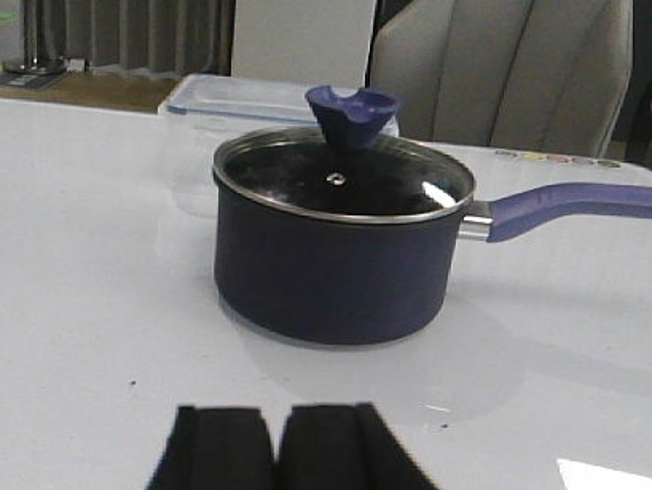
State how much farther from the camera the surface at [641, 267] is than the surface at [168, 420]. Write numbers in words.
Twenty-six centimetres
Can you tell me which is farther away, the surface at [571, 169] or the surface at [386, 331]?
The surface at [571, 169]
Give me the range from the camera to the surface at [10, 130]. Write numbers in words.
Eighty-one centimetres
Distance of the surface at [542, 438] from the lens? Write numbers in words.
Forty-four centimetres
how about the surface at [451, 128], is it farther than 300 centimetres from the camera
No
